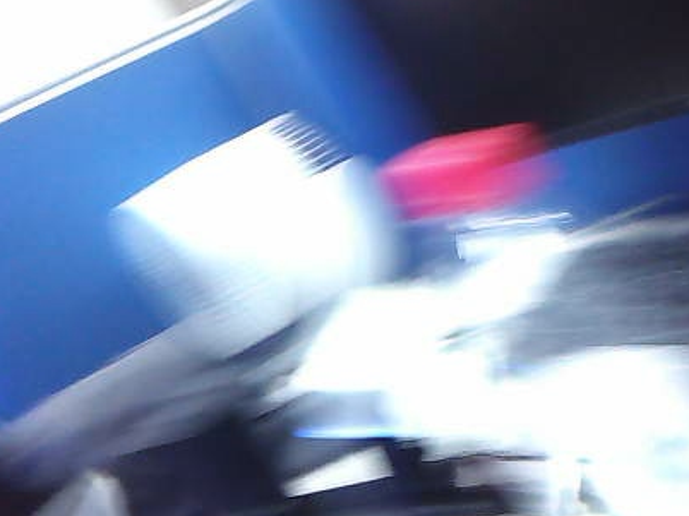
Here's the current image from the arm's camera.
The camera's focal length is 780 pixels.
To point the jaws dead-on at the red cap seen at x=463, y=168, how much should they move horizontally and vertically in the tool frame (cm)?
right by 2.4cm, down by 3.7cm
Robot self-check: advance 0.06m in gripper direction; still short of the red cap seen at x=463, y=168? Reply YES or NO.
YES
